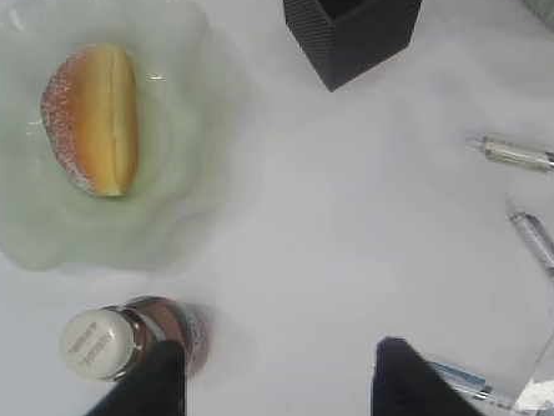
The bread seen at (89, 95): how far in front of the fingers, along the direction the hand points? 328 millimeters
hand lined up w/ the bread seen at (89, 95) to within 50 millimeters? no
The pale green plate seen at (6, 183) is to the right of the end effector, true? no
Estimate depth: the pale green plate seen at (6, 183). 455 millimeters
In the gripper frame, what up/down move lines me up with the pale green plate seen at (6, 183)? 64 millimeters down
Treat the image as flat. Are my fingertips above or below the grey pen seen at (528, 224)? below
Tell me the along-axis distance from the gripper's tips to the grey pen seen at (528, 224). 303 millimeters
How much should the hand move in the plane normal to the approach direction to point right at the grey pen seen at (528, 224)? 179 millimeters to the right; 84 millimeters down
